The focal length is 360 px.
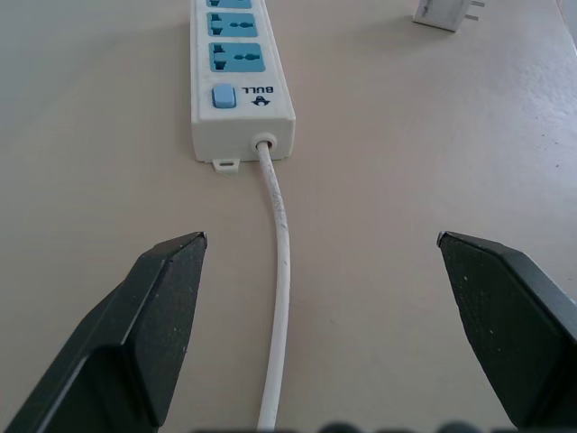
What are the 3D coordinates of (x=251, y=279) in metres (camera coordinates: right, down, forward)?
(-0.019, 0.031, 0.175)

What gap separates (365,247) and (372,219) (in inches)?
0.83

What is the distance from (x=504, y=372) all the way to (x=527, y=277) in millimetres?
21

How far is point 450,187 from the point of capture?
233 mm

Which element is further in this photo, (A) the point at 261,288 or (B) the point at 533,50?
(B) the point at 533,50

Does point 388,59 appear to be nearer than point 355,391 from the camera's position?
No

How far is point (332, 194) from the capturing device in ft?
0.708

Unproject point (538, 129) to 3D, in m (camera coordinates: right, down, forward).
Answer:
(0.196, -0.069, 0.276)

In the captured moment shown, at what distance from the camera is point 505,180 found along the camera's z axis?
0.793ft

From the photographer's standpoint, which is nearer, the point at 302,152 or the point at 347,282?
the point at 347,282

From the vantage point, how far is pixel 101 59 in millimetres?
273

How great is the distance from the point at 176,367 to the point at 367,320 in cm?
11.3

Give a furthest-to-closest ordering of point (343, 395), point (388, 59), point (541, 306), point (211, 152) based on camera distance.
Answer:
point (388, 59) > point (211, 152) > point (343, 395) > point (541, 306)

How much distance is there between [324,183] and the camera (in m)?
0.220

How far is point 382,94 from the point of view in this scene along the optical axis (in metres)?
0.281

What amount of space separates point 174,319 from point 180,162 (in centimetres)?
16.1

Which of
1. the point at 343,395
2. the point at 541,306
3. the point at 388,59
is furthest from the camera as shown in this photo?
the point at 388,59

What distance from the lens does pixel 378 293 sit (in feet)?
0.586

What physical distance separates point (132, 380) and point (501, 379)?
7.4 cm

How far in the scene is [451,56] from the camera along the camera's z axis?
0.325 metres

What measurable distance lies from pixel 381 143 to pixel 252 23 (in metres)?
0.122

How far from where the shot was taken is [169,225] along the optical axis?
194 millimetres

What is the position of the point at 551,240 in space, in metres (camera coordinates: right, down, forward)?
(0.162, 0.015, 0.217)
